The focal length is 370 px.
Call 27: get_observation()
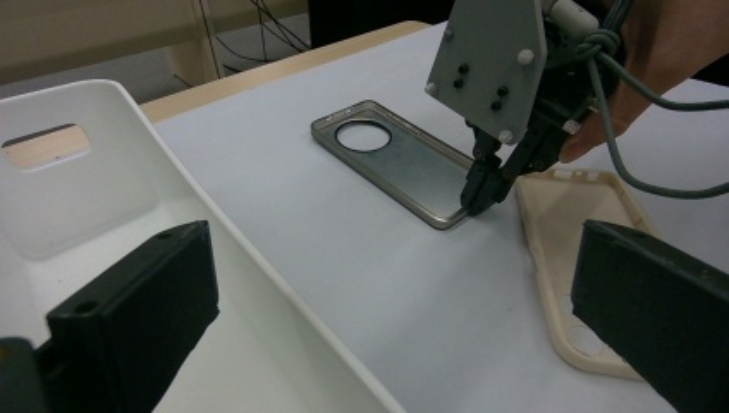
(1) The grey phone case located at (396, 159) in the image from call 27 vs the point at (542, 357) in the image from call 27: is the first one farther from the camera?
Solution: Yes
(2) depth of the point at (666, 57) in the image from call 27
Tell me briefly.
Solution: Roughly 16.7 cm.
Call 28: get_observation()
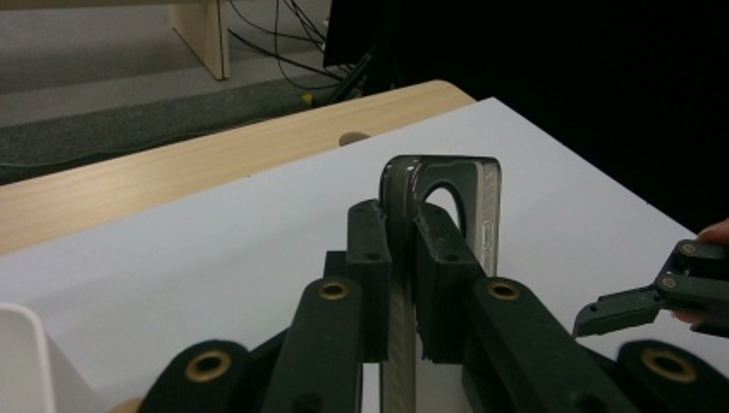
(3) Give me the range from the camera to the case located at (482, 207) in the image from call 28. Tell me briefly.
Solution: Roughly 12.4 cm.
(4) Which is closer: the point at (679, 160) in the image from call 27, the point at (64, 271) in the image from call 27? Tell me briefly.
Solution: The point at (64, 271) in the image from call 27, I think.
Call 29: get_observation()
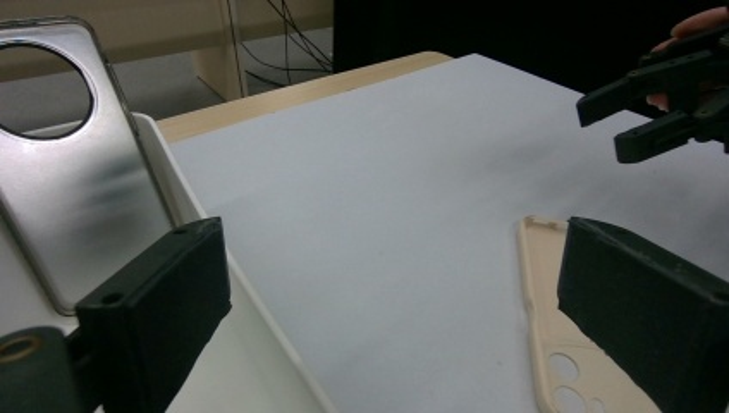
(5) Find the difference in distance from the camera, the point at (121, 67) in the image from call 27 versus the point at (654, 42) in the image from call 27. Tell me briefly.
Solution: That's about 189.0 cm.
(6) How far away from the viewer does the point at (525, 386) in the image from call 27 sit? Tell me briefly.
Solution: It's 18.7 cm away.
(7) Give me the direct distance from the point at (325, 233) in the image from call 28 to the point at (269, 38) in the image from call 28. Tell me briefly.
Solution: It's about 189.7 cm.
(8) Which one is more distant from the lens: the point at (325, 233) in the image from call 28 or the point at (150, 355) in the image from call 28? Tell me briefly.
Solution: The point at (325, 233) in the image from call 28, by depth.
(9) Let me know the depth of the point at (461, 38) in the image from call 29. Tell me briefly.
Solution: The point at (461, 38) in the image from call 29 sits about 126.3 cm away.
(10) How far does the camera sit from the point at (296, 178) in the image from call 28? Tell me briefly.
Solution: About 36.9 cm.
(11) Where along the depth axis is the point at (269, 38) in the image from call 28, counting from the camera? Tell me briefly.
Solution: It's 193.6 cm away.
